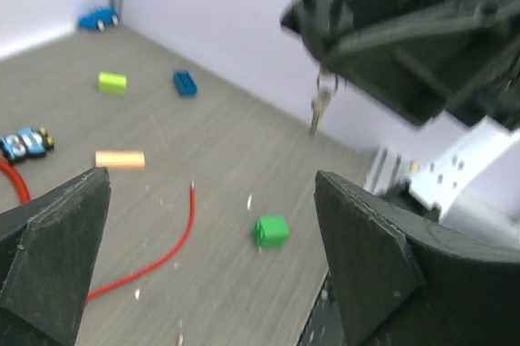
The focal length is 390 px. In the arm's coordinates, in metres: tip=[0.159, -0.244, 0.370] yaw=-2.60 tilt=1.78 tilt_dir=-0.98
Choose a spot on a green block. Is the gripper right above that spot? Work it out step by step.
Green block: pixel (270, 231)
Spot straight below the gripper: below the image
Error right in the image ≈ 0.155 m
Error up in the image ≈ 0.246 m
Image right, in the arm's axes = (cos(yaw), sin(yaw)) = (cos(-2.60), sin(-2.60)) = (-0.857, -0.516)
Image up, in the arm's axes = (-sin(yaw), cos(yaw)) = (0.516, -0.857)
Move = error right · image right + error up · image up = 0.155 · (-0.857, -0.516) + 0.246 · (0.516, -0.857) = (-0.006, -0.291) m
Target = tip + move = (0.159, -0.244) + (-0.006, -0.291) = (0.153, -0.535) m
Distance to move = √((-0.006)² + (-0.291)²) = 0.291 m
Lined up (within 0.02 m)? 0.291 ≥ 0.02, so no
